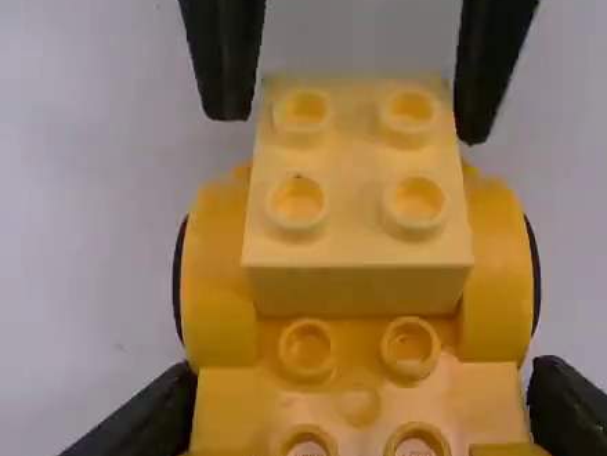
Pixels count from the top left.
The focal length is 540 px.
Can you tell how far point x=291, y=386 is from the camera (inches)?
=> About 3.3 in.
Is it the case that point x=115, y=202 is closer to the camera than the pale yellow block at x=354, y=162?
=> no
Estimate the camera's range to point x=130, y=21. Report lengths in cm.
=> About 15.7 cm from the camera.
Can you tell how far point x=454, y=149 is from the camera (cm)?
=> Point x=454, y=149 sits about 8.3 cm away.
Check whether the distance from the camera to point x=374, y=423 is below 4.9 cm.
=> no
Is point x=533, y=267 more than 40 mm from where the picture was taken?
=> yes
